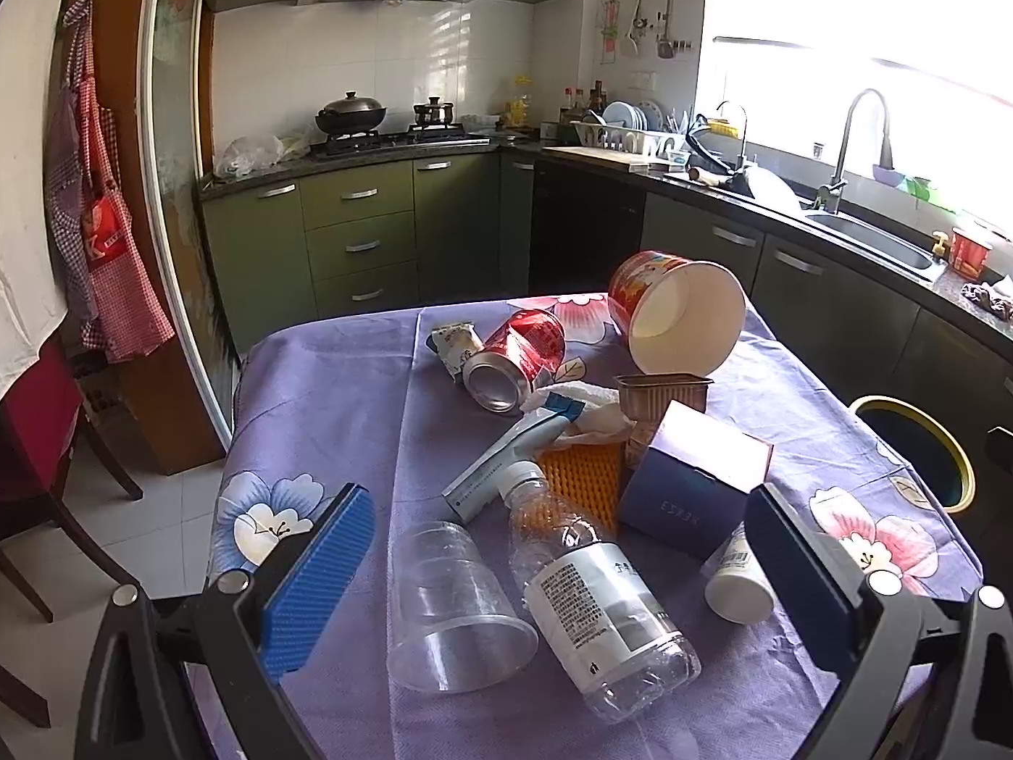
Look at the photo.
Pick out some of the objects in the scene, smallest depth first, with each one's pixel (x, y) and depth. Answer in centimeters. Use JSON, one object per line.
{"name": "clear plastic bottle", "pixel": [615, 642], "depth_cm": 18.0}
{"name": "white paper cup", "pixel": [739, 592], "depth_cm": 22.3}
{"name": "clear plastic cup", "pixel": [454, 628], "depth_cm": 22.9}
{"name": "dark blue box", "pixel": [689, 491], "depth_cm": 25.7}
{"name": "toothpaste tube", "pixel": [540, 427], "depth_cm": 32.3}
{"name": "orange sponge cloth", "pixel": [589, 476], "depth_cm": 32.6}
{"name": "brown plastic tray", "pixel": [645, 400], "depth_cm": 33.9}
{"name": "crumpled snack wrapper", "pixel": [601, 420], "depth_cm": 34.2}
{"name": "red soda can", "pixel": [526, 352], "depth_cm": 39.3}
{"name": "instant noodle bucket", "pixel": [672, 314], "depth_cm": 44.1}

